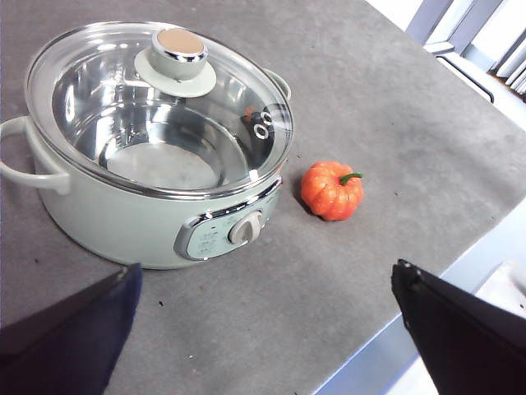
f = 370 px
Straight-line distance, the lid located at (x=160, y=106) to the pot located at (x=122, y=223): 0.20 m.
